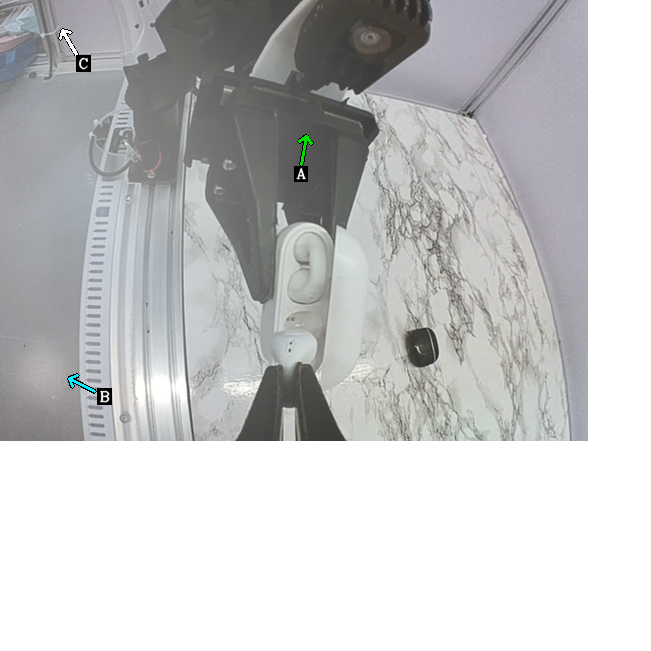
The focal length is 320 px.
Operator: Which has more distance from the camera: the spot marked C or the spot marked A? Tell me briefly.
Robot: The spot marked C lies farther out.
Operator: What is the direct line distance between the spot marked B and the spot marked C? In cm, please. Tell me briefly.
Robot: About 58.8 cm apart.
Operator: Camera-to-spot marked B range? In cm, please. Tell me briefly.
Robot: It's 27.0 cm away.
